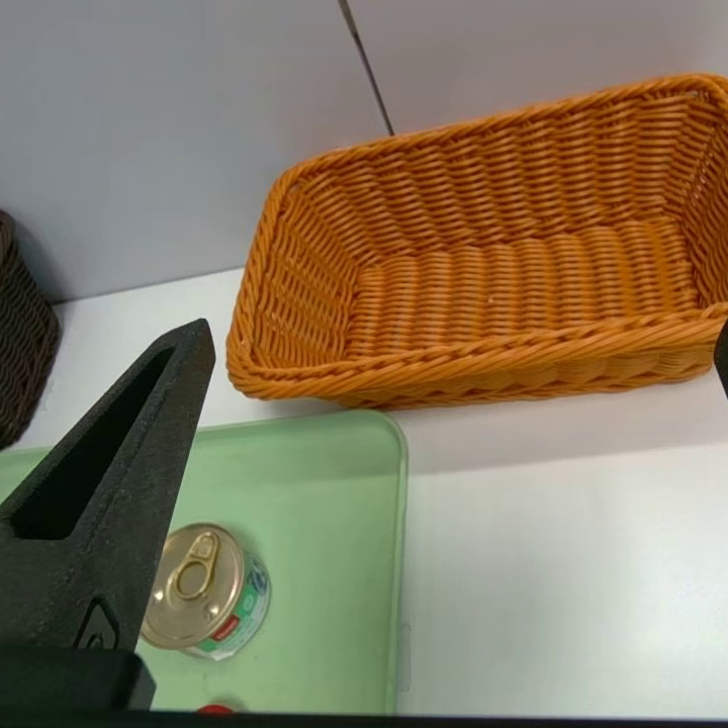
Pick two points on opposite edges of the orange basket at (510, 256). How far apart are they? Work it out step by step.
True span ≈ 18.4 cm
Edge pixels: (480, 119), (541, 397)
Apparent span = √((541 − 480)² + (397 − 119)²) = 285 px
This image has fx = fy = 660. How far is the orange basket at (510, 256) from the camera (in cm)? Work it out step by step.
Distance = focal length × true span ÷ apparent span = 660 × 18.4 ÷ 285 = 42.6 cm
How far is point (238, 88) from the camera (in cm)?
42.2
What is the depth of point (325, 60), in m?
0.404
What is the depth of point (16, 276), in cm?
50.4
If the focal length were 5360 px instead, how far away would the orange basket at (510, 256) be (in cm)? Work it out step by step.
Distance = focal length × true span ÷ apparent span = 5360 × 18.4 ÷ 285 = 346.0 cm
